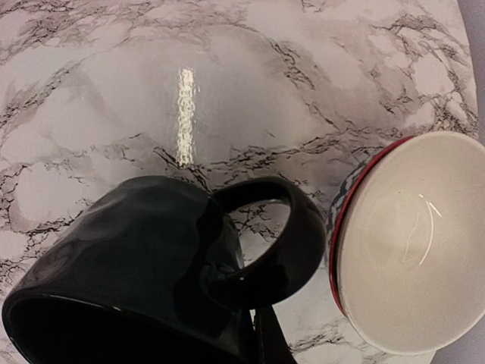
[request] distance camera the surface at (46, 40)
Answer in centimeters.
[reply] Somewhere near 14.2 cm.
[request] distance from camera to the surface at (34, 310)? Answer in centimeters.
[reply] It's 4.1 cm away.
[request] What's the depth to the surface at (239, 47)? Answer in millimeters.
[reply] That's 157 mm.
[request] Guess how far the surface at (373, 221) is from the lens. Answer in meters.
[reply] It's 0.145 m away.
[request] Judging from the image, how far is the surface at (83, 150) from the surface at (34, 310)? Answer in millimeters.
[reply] Around 135 mm, point to point.
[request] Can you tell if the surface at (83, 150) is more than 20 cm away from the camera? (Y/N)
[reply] N.
